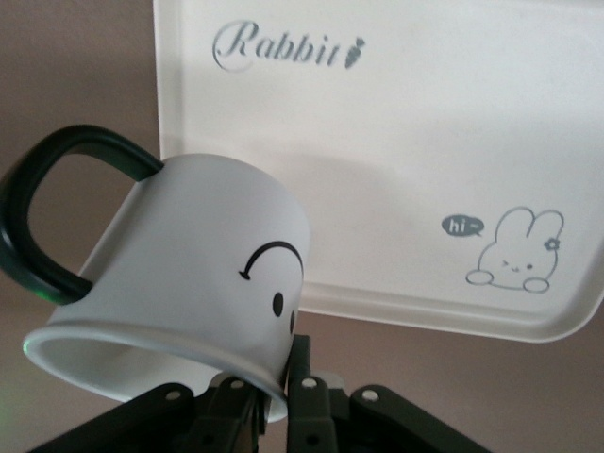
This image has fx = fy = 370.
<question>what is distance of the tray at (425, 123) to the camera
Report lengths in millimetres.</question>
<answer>Somewhere near 218 millimetres.</answer>
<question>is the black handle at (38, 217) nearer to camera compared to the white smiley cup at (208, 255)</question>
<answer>no</answer>
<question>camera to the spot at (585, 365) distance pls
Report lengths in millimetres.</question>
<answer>The spot at (585, 365) sits about 283 millimetres away.</answer>
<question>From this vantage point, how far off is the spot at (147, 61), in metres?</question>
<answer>Around 0.219 metres.</answer>
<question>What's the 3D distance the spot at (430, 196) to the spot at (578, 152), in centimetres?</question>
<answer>Around 8.9 centimetres.</answer>
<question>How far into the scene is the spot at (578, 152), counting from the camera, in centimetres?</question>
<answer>21.8 centimetres or so.</answer>
